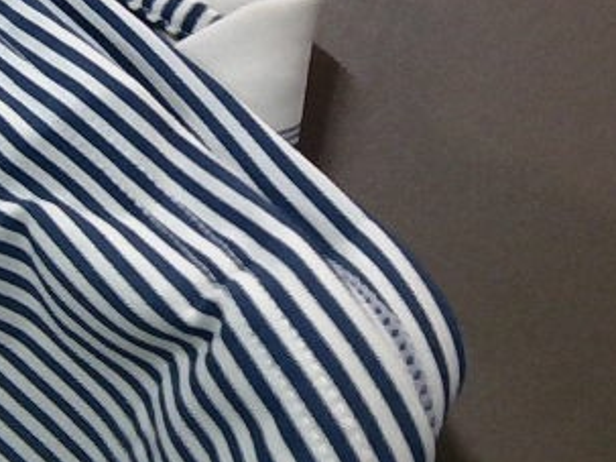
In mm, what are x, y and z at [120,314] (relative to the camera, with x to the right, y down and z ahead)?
(-40, 18, 197)

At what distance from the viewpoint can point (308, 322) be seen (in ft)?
0.575

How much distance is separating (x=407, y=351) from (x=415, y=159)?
0.236ft

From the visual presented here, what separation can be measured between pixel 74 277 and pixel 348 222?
0.061 m

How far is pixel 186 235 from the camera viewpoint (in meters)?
0.204

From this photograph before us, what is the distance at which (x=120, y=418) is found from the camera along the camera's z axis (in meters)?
0.207

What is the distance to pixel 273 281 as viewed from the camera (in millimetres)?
183

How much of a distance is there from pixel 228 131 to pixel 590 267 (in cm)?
9.0

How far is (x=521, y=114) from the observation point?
237 millimetres

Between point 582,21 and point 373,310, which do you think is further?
point 582,21

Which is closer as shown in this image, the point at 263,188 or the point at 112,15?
the point at 263,188

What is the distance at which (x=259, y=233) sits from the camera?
200 mm

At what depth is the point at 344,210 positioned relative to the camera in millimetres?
201

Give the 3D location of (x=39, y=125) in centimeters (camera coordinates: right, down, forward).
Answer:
(-6.4, -2.5, 22.0)

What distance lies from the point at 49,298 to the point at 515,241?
110mm

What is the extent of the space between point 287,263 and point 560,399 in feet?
0.250

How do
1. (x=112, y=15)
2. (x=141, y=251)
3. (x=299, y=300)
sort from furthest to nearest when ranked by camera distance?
(x=112, y=15) > (x=141, y=251) > (x=299, y=300)

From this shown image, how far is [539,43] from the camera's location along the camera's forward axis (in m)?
0.241

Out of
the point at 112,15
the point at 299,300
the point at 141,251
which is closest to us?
the point at 299,300

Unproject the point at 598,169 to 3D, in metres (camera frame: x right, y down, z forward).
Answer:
(0.069, -0.015, 0.233)

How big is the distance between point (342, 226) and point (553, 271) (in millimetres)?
59

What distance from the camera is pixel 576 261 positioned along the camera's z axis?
228mm

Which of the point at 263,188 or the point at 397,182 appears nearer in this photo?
the point at 263,188
